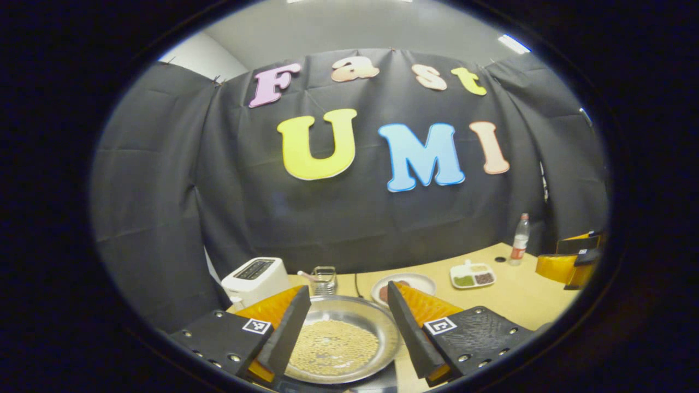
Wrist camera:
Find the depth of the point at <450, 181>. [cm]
Its depth is about 71.3 cm.

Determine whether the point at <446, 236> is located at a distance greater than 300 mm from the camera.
Yes

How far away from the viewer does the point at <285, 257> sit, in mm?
737 mm, roughly.

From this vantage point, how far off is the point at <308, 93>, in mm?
Its depth is about 717 mm.

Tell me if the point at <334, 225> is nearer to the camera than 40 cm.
No

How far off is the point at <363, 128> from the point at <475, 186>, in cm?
Estimated: 63.6 cm.

